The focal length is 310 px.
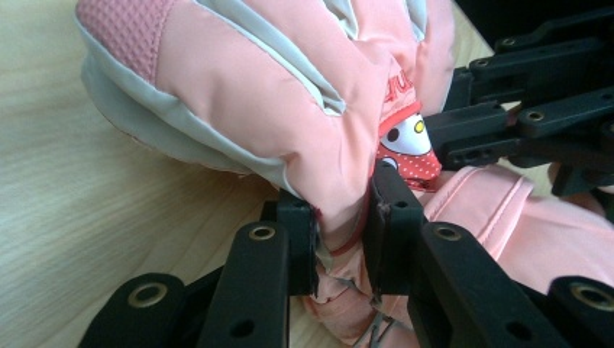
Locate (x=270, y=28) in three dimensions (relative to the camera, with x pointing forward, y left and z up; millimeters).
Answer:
(69, 8, 32)

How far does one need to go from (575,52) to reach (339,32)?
0.12m

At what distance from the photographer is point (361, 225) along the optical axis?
0.09 meters

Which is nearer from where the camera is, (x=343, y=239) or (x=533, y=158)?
(x=343, y=239)

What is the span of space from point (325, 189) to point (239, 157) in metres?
0.02

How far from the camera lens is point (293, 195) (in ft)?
0.28

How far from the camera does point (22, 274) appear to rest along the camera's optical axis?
9.9 centimetres

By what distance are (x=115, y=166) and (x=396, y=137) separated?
0.11m

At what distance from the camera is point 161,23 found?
2.49 inches

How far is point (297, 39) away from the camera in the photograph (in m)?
0.07

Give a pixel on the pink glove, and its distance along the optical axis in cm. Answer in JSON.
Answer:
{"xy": [275, 102], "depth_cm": 7.1}

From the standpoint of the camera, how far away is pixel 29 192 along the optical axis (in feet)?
0.35

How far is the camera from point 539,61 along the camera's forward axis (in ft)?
0.44

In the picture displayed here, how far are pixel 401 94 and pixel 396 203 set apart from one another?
1.38 inches

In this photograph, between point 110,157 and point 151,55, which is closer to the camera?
point 151,55

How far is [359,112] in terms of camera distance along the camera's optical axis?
0.267 feet

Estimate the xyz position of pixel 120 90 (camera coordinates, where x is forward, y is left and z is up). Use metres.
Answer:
(0.072, 0.043, 0.019)

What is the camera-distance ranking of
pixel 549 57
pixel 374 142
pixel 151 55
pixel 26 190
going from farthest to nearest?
pixel 549 57 → pixel 26 190 → pixel 374 142 → pixel 151 55
